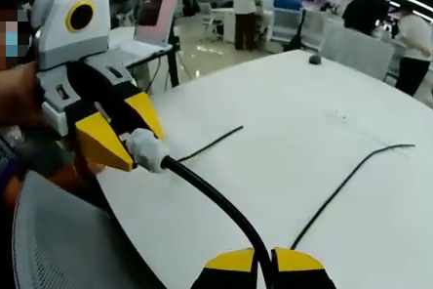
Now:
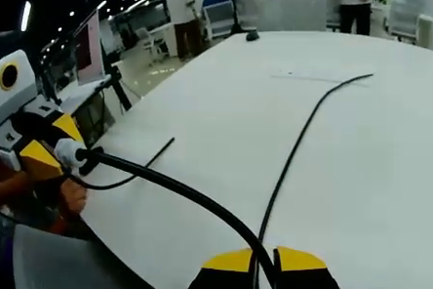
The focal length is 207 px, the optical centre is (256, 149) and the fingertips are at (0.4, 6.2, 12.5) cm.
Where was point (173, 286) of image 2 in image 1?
[180, 279]
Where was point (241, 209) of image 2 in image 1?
[271, 237]
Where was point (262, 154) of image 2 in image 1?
[302, 192]
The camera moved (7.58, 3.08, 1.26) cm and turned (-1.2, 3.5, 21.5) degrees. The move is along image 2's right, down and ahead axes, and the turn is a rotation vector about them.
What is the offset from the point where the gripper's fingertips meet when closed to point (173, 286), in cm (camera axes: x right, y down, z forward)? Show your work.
Match in image 1: (180, 279)
Lens distortion: too large to triangulate
Depth ~ 21.1 cm
Right of the camera ~ -11.0 cm
Down from the camera ~ 18.1 cm
Offset = (right, down, depth) - fingertips = (-11.0, 18.1, 21.1) - (0.4, 6.2, 12.5) = (-11.4, 11.9, 8.6) cm
Is that point where the fingertips would close? no
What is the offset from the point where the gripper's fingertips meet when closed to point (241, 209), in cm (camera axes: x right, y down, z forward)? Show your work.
Match in image 1: (271, 237)
Lens distortion: too large to triangulate
Depth ~ 29.1 cm
Right of the camera ~ -2.2 cm
Down from the camera ~ 8.8 cm
Offset = (right, down, depth) - fingertips = (-2.2, 8.8, 29.1) - (0.4, 6.2, 12.5) = (-2.6, 2.6, 16.6) cm
Is that point where the fingertips would close? no
